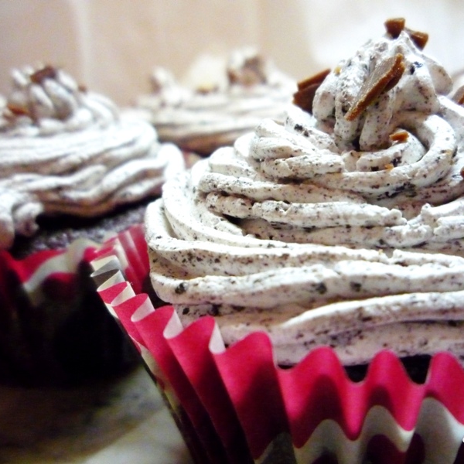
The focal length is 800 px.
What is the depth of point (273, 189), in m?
0.146
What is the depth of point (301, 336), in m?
0.130
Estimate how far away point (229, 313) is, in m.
0.136
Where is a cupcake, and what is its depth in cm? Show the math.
Pixel: (216, 101)
Edges: (148, 120), (294, 81)
Span in pixels = sqrt((294 - 148)^2 + (120 - 81)^2) = 151 px
Real span: about 5.1 cm
Distance from the camera = focal length * real span / span in pixels = 800 * 5.1 / 151 = 27.0 cm
